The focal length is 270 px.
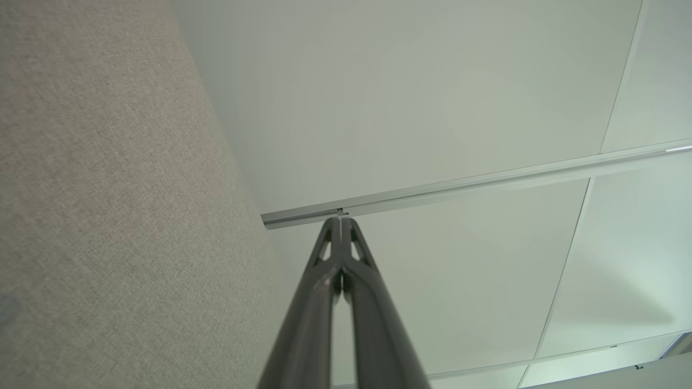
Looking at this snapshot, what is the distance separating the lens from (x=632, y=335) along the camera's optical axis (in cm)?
123.3

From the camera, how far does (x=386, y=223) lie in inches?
33.66

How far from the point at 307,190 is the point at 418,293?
0.60 metres

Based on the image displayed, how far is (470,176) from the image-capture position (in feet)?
2.54

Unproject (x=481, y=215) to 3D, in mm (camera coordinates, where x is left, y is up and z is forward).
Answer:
(-447, -33, 853)

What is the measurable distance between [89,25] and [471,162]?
79.0 centimetres

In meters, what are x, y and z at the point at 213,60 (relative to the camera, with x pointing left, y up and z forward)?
(0.299, 0.331, 0.595)

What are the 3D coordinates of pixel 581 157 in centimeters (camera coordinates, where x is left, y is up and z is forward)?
(-69.5, 14.0, 74.8)

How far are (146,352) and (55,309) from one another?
0.07 metres

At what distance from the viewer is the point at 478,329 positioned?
1.14 metres

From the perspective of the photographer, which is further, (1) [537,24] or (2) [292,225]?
(2) [292,225]

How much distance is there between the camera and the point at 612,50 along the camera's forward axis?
598 millimetres

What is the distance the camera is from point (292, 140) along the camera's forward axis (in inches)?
27.48

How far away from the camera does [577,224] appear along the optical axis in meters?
0.88

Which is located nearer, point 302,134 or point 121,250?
point 121,250

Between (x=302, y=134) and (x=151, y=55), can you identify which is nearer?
(x=151, y=55)

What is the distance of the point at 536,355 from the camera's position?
126.8cm

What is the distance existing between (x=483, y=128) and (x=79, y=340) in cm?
81.4

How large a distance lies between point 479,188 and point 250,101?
694 millimetres

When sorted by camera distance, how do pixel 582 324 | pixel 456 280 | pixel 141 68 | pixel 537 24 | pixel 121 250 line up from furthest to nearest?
1. pixel 582 324
2. pixel 456 280
3. pixel 537 24
4. pixel 141 68
5. pixel 121 250

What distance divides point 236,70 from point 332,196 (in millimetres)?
403

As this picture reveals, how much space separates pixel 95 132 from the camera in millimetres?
175

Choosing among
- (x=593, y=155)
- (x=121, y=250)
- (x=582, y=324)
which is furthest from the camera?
(x=582, y=324)
